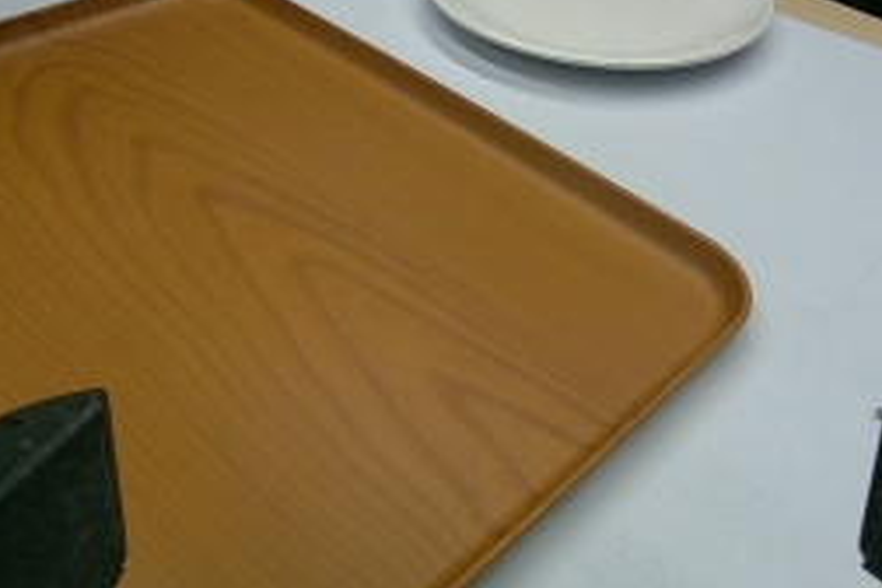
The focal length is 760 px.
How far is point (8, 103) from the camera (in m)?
0.362
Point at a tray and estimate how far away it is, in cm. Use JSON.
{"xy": [141, 197], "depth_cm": 31.9}
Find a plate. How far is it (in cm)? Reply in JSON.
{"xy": [596, 8], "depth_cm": 45.6}
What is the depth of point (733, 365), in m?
0.274
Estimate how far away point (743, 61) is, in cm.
42.0
